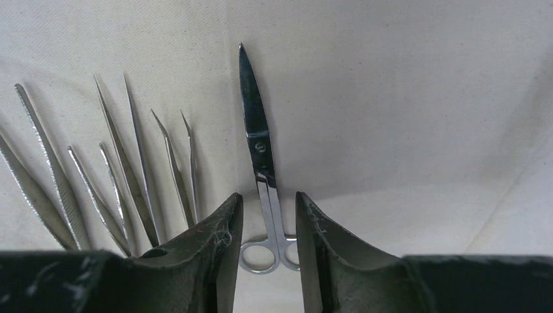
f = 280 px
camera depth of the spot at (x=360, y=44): 0.12 m
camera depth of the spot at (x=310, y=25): 0.11 m
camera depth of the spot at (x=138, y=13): 0.10 m
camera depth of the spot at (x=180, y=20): 0.11 m
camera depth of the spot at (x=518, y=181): 0.16 m
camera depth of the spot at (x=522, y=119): 0.14 m
